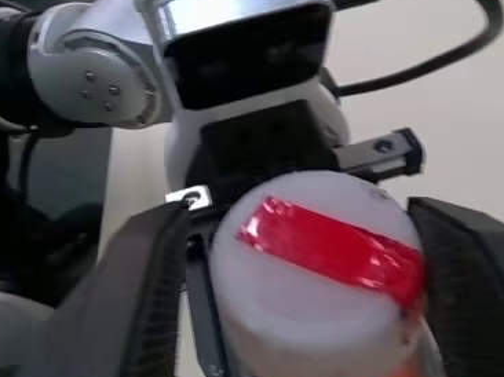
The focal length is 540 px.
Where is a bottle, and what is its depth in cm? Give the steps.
Position in the image: (317, 256)
Edges: (239, 358), (424, 321)
Size in pixels = sqrt((424 - 239)**2 + (358 - 321)**2) = 189 px
True size ~ 3.3 cm
Depth = focal length * true size / size in pixels = 540 * 3.3 / 189 = 9.4 cm
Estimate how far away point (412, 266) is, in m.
0.090
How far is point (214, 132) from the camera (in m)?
0.163
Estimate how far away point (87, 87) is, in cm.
26.2
